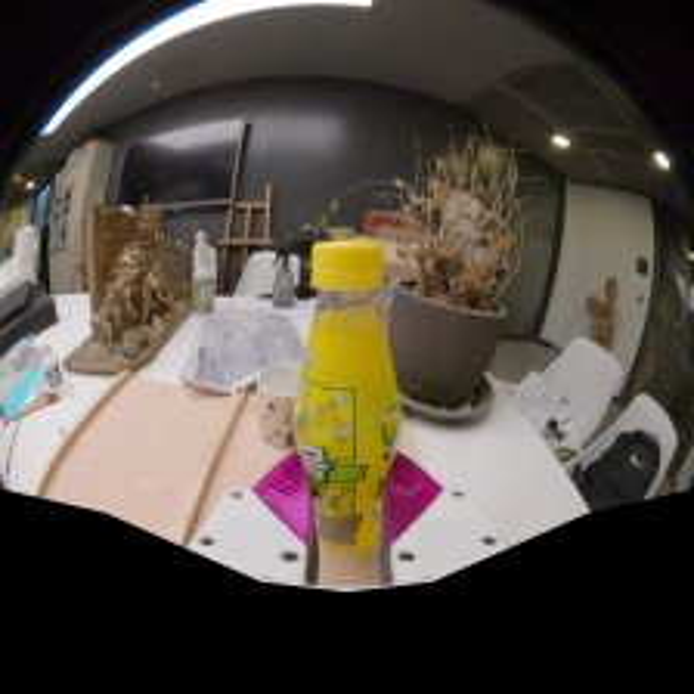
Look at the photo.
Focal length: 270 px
From where the picture was taken, the point at column 264, row 255 is about 171 cm away.
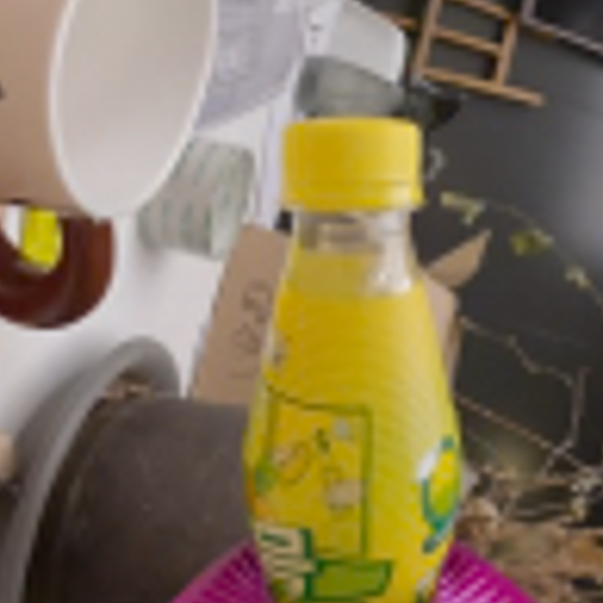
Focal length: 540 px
From where the picture was taken, the point at column 469, row 3 is about 199 cm away.
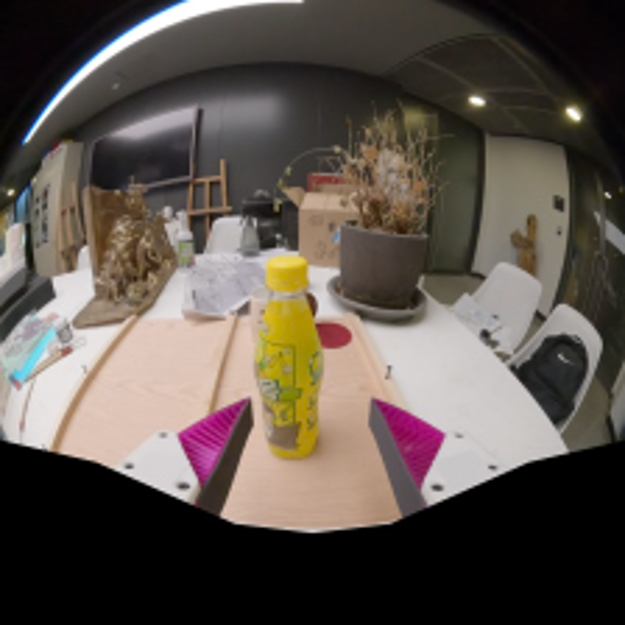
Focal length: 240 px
From where the picture was taken, the point at column 467, row 258 is about 335 cm away.
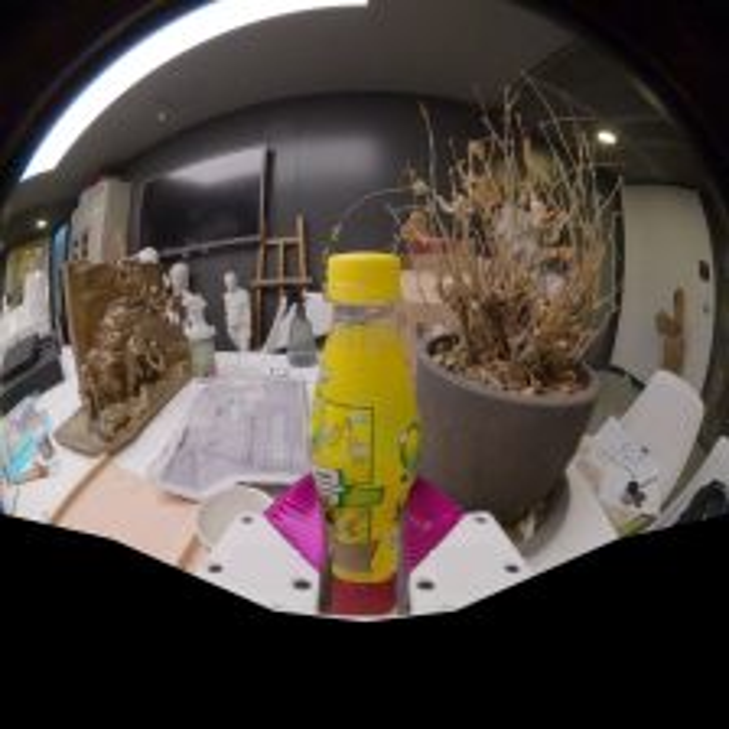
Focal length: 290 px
From where the picture was taken, the point at column 164, row 362 is about 59 cm away.
